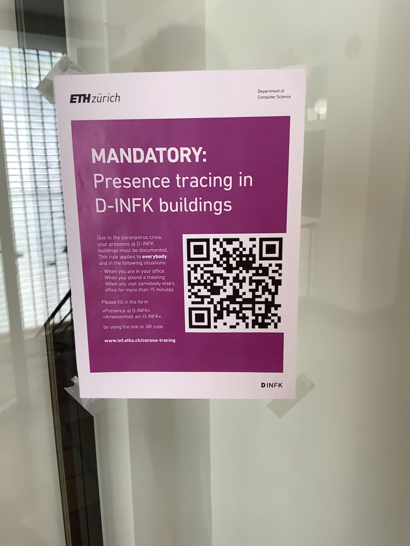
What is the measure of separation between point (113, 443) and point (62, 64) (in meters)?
0.75

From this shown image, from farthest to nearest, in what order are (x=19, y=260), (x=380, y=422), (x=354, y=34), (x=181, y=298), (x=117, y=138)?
(x=19, y=260) > (x=380, y=422) > (x=354, y=34) > (x=181, y=298) > (x=117, y=138)

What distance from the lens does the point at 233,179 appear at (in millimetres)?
397

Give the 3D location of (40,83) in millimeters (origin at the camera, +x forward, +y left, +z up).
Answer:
(436, 156, 175)

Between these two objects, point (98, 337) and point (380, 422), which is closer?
point (98, 337)

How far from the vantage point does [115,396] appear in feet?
1.52

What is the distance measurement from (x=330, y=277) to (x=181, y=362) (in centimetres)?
54

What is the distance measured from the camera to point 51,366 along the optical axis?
3.15 feet

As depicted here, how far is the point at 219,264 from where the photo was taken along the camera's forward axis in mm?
417

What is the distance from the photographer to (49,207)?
89cm

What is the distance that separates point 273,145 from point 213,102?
6 centimetres

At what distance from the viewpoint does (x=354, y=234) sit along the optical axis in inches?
34.0

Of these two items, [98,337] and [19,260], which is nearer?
[98,337]

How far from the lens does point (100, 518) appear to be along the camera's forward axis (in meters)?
1.03

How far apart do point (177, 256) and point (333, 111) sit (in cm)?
58

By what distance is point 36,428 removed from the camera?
117cm

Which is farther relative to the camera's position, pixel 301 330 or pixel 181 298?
pixel 301 330

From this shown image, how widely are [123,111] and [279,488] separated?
3.21ft

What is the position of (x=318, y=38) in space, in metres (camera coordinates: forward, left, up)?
(0.84, -0.21, 0.42)

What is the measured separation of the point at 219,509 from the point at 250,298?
98 cm

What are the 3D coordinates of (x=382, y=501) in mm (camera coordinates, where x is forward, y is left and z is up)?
(926, -360, -474)

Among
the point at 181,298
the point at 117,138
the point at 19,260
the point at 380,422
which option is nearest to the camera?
the point at 117,138

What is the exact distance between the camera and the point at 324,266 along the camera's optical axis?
907 millimetres
